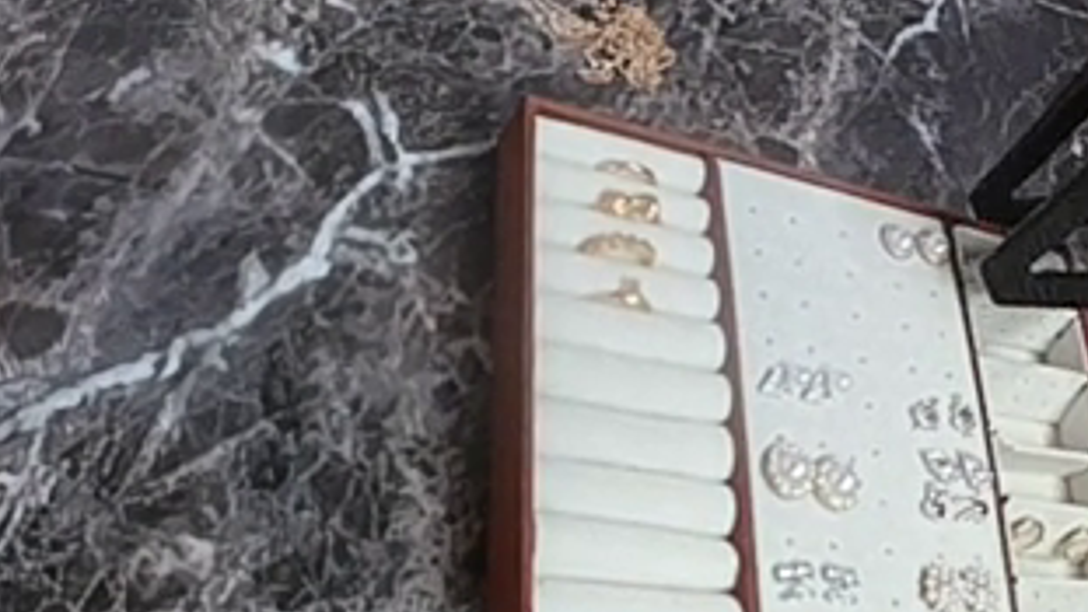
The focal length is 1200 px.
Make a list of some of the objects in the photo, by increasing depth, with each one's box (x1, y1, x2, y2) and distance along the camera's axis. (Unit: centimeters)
1. earring: [759, 437, 815, 500]; 30.3 cm
2. earring: [812, 455, 864, 514]; 30.5 cm

